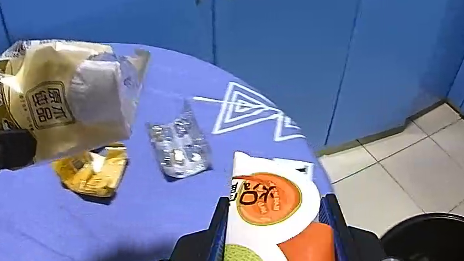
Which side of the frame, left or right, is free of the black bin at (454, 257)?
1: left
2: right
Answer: 1
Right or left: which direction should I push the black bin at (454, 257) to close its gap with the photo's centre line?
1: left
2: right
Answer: 1
